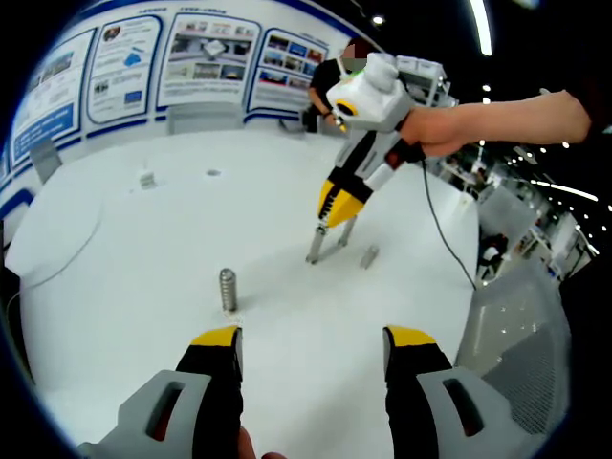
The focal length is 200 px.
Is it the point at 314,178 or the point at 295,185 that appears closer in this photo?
the point at 295,185

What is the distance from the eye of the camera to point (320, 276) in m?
0.26

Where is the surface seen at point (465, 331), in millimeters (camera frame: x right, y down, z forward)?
(260, 163, 236)

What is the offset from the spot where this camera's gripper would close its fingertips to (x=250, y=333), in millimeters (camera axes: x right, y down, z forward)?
(-63, 40, 63)

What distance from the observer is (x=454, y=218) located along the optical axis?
0.64 meters

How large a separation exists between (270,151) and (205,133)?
1.342 ft

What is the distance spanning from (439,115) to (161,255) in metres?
0.39

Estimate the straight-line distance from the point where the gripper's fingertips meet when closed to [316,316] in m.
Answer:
0.10

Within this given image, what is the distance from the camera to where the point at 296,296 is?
0.23 meters

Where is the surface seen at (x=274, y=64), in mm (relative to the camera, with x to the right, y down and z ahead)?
(-390, -1898, 1661)

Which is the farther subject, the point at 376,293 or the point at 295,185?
the point at 295,185

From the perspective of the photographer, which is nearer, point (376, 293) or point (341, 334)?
point (341, 334)

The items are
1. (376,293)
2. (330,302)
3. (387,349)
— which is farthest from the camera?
(376,293)

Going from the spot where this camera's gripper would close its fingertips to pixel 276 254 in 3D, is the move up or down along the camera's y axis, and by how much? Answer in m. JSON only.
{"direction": "up", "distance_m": 0.030}

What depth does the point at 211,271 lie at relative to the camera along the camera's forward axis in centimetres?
22.6

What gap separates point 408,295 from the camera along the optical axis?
270 millimetres

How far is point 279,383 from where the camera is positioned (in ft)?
0.47

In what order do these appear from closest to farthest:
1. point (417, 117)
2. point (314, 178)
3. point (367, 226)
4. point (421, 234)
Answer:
point (417, 117)
point (367, 226)
point (421, 234)
point (314, 178)

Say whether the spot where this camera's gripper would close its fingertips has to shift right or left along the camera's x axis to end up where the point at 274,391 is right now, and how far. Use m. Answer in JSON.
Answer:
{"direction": "left", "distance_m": 0.034}

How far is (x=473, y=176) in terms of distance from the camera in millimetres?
3870

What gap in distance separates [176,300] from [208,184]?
29.0 cm

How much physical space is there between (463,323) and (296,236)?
0.32m

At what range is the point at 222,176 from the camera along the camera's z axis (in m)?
0.44

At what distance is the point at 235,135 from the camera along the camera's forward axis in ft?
2.70

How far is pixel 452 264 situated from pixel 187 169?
0.68 metres

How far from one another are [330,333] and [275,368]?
71mm

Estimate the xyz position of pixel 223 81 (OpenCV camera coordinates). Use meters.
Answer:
(-0.869, -1.532, 1.477)
